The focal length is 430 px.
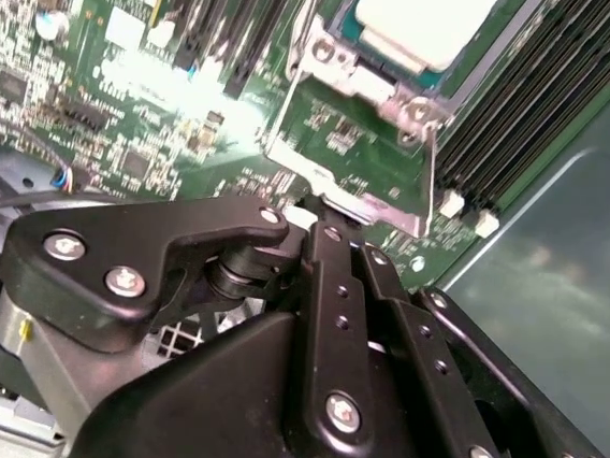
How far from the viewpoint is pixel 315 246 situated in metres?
0.11

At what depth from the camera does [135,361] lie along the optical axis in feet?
0.24

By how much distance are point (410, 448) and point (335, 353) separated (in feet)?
0.07

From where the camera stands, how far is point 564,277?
0.605 feet

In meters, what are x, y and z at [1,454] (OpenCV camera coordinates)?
(-0.133, 0.099, 0.180)

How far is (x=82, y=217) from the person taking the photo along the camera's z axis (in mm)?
81

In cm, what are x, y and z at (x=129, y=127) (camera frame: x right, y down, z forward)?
(-7.9, -4.6, 18.9)

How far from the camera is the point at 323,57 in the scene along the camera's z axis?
0.17 meters

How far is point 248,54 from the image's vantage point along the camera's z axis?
0.557 feet

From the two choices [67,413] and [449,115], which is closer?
[67,413]

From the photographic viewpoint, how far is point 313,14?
0.534 feet

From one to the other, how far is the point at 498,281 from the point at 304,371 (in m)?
0.15

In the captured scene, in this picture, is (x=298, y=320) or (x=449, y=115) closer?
(x=298, y=320)

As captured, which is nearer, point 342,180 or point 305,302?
point 305,302

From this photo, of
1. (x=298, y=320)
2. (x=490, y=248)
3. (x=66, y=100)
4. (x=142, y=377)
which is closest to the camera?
(x=142, y=377)

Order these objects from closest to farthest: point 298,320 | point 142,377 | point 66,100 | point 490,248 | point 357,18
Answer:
point 142,377
point 298,320
point 357,18
point 66,100
point 490,248

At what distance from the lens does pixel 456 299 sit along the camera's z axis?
216 millimetres

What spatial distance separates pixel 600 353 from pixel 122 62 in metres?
0.28

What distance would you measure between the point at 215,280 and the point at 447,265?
15.0 centimetres

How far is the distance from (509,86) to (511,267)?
7.8 cm

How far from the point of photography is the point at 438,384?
81mm

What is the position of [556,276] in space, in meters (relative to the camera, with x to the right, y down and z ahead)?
(0.108, 0.021, 0.184)

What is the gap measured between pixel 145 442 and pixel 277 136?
15.3 centimetres
